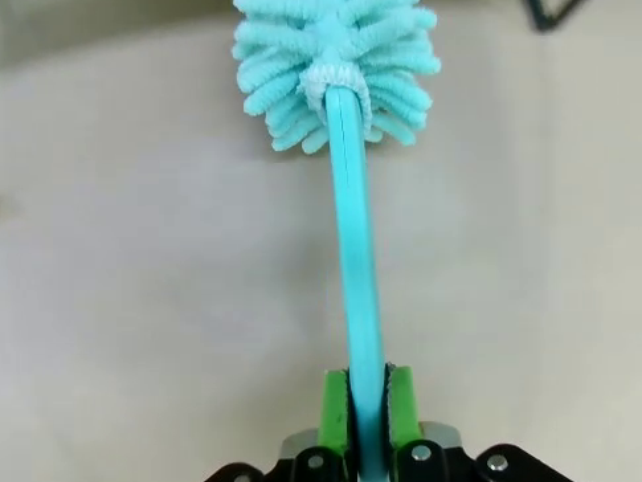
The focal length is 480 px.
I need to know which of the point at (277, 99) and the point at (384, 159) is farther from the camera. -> the point at (384, 159)
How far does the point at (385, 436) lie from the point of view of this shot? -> about 126 mm
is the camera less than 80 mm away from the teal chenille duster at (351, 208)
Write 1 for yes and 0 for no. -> 0
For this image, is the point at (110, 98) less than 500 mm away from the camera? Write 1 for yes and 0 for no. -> 1
